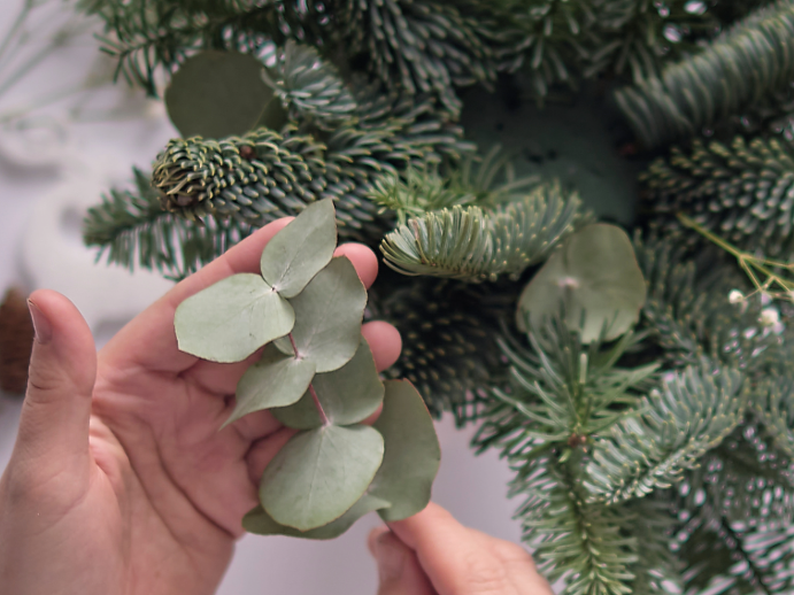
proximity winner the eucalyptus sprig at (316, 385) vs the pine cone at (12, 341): The eucalyptus sprig.
